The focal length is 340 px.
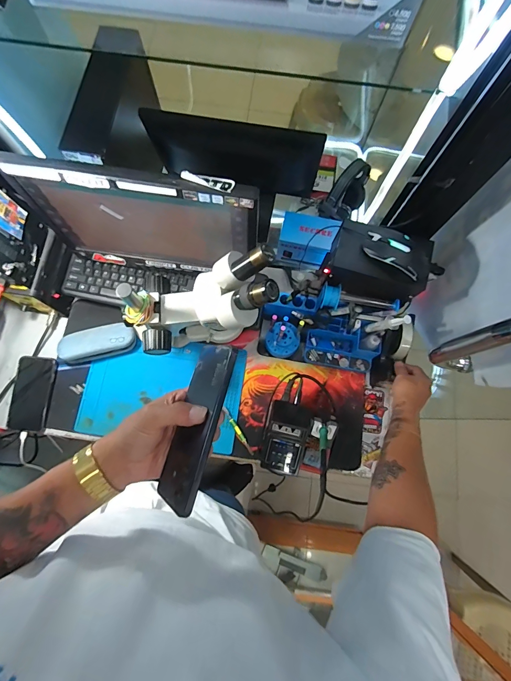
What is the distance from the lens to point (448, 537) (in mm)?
1376

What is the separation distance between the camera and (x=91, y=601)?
10.81 inches

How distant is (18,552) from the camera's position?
0.313 m

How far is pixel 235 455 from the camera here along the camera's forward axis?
0.715m

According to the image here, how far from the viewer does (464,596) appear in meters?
0.937

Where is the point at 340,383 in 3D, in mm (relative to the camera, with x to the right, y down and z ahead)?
(190, 95, 748)

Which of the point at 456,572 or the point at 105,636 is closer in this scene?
the point at 105,636

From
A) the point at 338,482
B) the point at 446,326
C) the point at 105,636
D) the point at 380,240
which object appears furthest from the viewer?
the point at 338,482

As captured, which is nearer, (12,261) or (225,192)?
(225,192)

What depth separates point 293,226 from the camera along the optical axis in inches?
38.26

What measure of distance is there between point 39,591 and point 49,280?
22.95 inches

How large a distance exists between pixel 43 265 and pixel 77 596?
1.943 feet

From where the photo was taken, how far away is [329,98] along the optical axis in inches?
49.64

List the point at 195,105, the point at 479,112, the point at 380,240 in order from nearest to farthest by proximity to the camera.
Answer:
the point at 479,112 < the point at 380,240 < the point at 195,105

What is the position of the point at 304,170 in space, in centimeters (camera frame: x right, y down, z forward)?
(12.7, -44.6, 88.1)

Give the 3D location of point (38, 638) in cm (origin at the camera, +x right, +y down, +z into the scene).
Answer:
(-14.8, 20.3, 22.9)

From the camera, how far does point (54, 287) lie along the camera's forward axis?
70.7 centimetres

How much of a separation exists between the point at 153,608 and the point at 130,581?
39 mm

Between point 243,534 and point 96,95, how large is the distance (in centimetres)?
99.6

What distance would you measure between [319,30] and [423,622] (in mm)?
719

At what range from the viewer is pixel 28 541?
31.7cm

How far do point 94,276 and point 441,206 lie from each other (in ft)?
2.229

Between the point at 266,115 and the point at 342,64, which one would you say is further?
the point at 266,115
